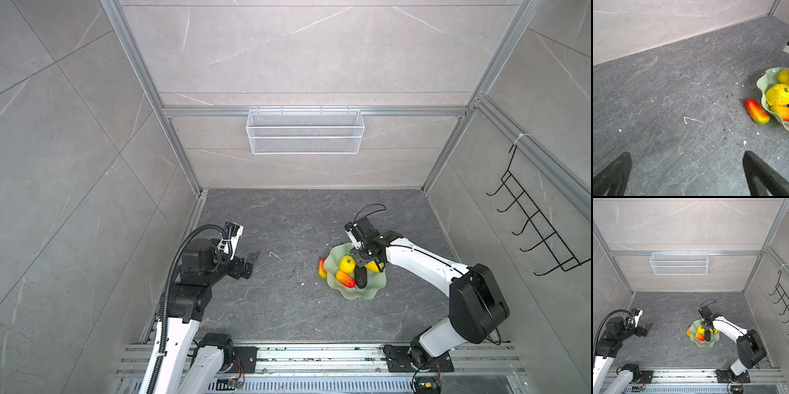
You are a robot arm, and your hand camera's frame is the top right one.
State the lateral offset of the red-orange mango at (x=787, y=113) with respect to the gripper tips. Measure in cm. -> 30.3 cm to the right
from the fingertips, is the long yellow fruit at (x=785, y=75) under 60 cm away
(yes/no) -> yes
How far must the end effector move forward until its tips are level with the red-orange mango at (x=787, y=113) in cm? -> 22.1 cm
